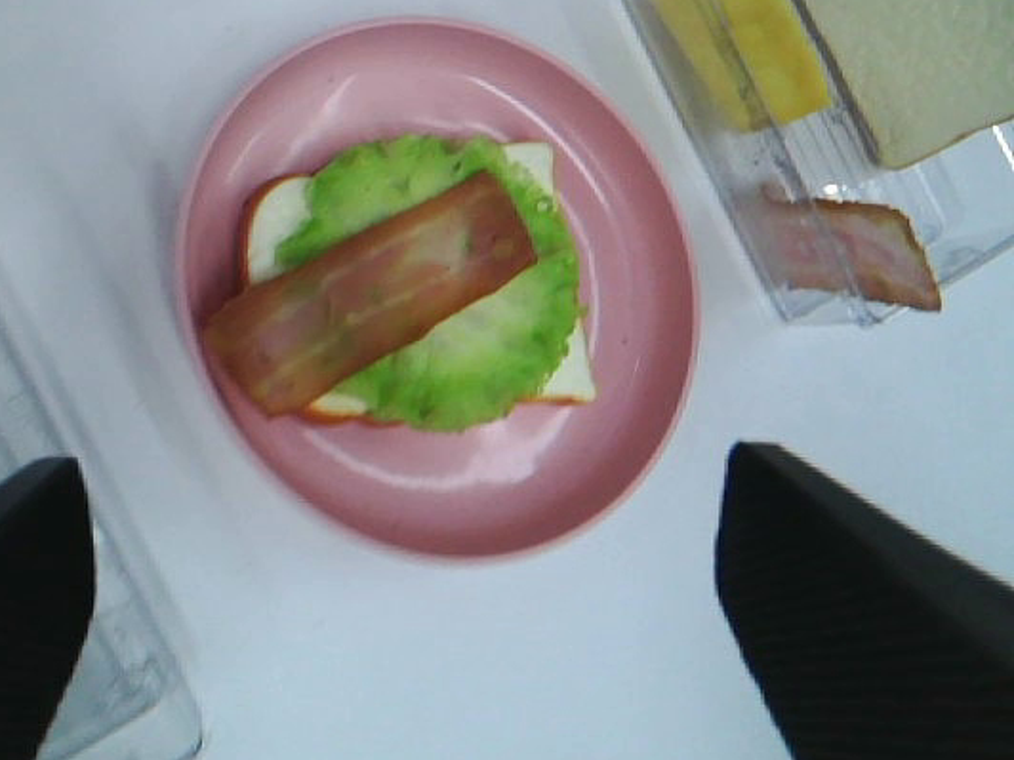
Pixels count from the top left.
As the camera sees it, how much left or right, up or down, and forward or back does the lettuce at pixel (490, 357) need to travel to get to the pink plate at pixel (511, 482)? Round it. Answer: right: 0 inches, down: 2 inches, forward: 1 inch
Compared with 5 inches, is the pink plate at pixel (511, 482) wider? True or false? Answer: true
